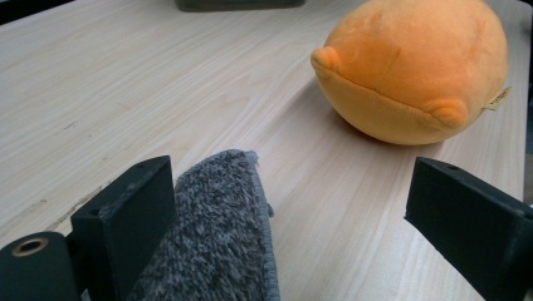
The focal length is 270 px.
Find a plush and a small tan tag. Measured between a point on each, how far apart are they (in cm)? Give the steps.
Plush: pixel (410, 60), depth ≈ 16.9 cm
Small tan tag: pixel (493, 104), depth ≈ 18.1 cm
Difference across the image ≈ 6.8 cm
Depth difference = 18.1 - 16.9 = 1.2 cm
Distance = √(difference across the image² + depth difference²) = √(6.8² + 1.2²) = 6.9 cm
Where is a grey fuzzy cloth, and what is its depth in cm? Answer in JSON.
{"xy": [211, 264], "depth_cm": 11.4}
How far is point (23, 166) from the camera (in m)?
0.213
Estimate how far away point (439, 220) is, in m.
0.083
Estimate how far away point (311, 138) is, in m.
0.236
